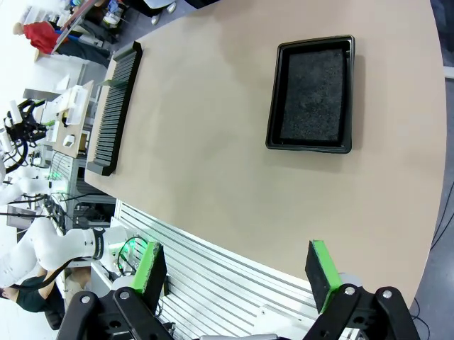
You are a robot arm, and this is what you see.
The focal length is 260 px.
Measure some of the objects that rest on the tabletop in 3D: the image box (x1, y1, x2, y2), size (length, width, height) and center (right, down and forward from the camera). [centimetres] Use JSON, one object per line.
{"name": "black plastic tray", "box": [266, 35, 355, 154], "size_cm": [18.9, 13.7, 3.2], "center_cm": [13.6, -12.0, 37.2]}

